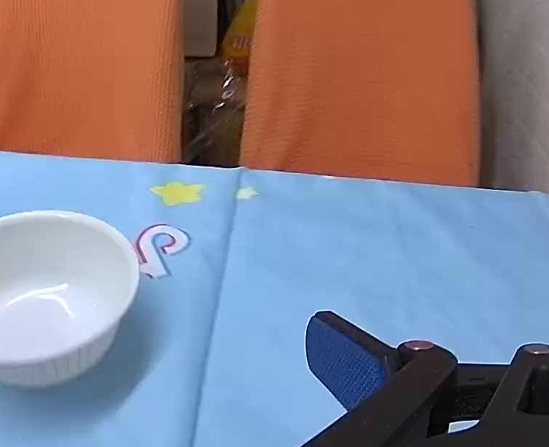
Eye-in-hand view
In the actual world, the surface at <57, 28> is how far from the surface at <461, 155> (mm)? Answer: 675 millimeters
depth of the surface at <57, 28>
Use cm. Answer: 77.4 centimeters
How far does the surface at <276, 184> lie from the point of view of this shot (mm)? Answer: 424 millimeters
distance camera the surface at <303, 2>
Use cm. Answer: 77.6 centimeters
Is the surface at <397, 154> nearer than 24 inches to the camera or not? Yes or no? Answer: no
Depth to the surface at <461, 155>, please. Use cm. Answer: 83.2 centimeters
